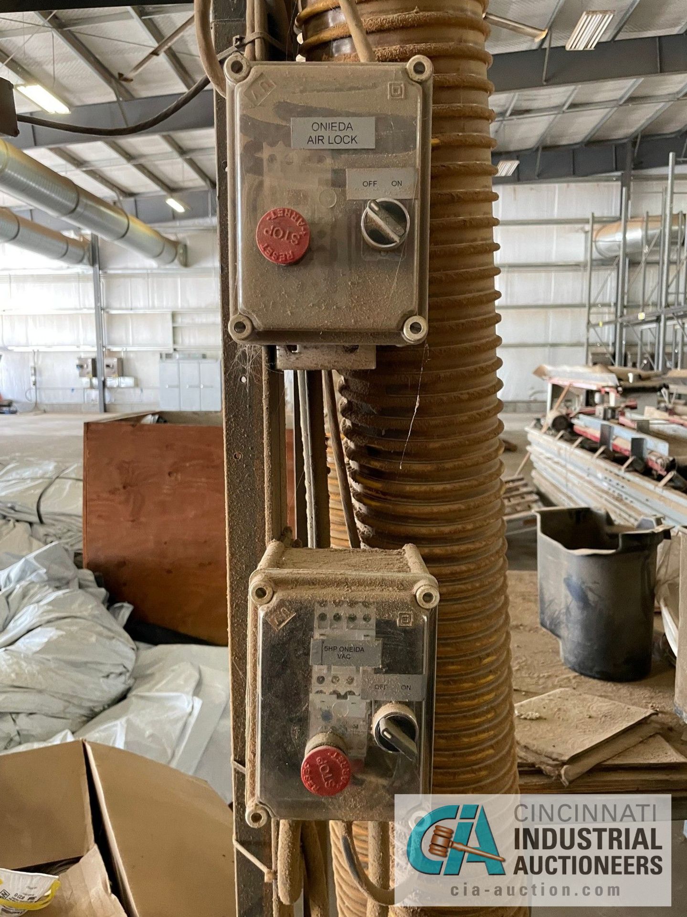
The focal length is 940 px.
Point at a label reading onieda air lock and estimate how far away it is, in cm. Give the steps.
Location: (332, 132)
Opposite edges: (290, 132), (374, 134)
Apparent size = sqrt((374 - 290)^2 + (134 - 132)^2) = 84 px
True size ≈ 7.4 cm
Depth = focal length * true size / apparent size = 940 * 7.4 / 84 = 82.8 cm
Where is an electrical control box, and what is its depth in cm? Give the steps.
Location: (329, 202)
Opposite edges: (326, 64), (329, 345)
Apparent size = sqrt((329 - 326)^2 + (345 - 64)^2) = 281 px
True size ≈ 24.9 cm
Depth = focal length * true size / apparent size = 940 * 24.9 / 281 = 83.3 cm
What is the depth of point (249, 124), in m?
0.830
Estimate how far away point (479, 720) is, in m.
1.049
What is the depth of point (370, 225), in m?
0.832
